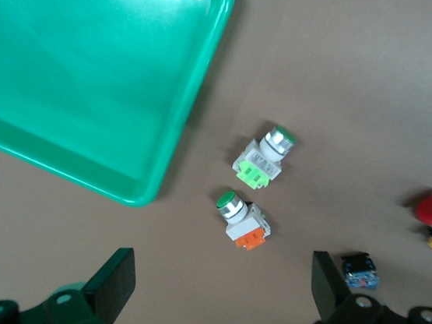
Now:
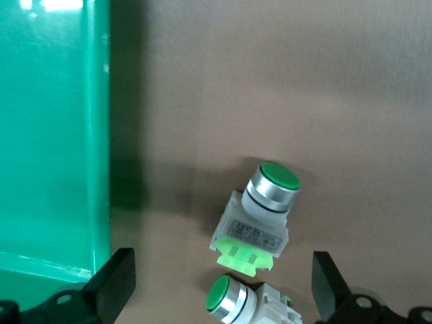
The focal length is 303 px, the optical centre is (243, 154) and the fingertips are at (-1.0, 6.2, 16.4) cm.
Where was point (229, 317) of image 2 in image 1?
[229, 214]
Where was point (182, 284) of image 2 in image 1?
[201, 192]
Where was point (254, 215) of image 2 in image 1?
[265, 152]
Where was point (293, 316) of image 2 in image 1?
[266, 226]
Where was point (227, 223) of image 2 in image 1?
[250, 153]
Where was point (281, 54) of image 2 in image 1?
[304, 68]
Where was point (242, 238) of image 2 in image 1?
[255, 164]
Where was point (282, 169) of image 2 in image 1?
[287, 132]
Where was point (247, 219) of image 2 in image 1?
[261, 153]
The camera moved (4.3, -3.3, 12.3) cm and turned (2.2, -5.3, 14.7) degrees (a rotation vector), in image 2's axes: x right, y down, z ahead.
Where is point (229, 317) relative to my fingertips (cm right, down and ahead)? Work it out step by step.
Same point in image 1: (229, 214)
Lens distortion: small
Without the rotation = (229, 214) rotated by (-2.2, 5.3, -14.7) degrees = (274, 224)
Shift in y = 224 - 317 = -93 px
Pixels from centre = 224 - 154 = 70 px
Depth = (focal length * move down - pixels from centre * move ahead) / shift = (303 * (-3.3) - 70 * 12.3) / (-93) = (-999.9 - 861) / (-93) = -1860.9 / (-93) = 20.0 cm
Right of the camera = (x - centre x) * depth / focal length = (229 - 243) * 20.0 / 303 = -0.9 cm
Down from the camera = (y - centre y) * depth / focal length = (317 - 154) * 20.0 / 303 = 10.8 cm
Offset = (right, down, depth) - fingertips = (-0.9, 10.8, 20.0) - (-1.0, 6.2, 16.4) = (0.1, 4.6, 3.6) cm
Between the fingers? no
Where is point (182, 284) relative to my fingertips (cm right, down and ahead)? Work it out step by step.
Same point in image 1: (201, 192)
Lens distortion: small
Without the rotation = (201, 192) rotated by (-2.2, 5.3, -14.7) degrees = (241, 209)
Shift in y = 209 - 284 = -75 px
Pixels from centre = 209 - 154 = 55 px
Depth = (focal length * move down - pixels from centre * move ahead) / shift = (303 * (-3.3) - 55 * 12.3) / (-75) = (-999.9 - 676.5) / (-75) = -1676.4 / (-75) = 22.4 cm
Right of the camera = (x - centre x) * depth / focal length = (182 - 243) * 22.4 / 303 = -4.5 cm
Down from the camera = (y - centre y) * depth / focal length = (284 - 154) * 22.4 / 303 = 9.6 cm
Offset = (right, down, depth) - fingertips = (-4.5, 9.6, 22.4) - (-1.0, 6.2, 16.4) = (-3.5, 3.4, 6.0) cm
Between the fingers? no
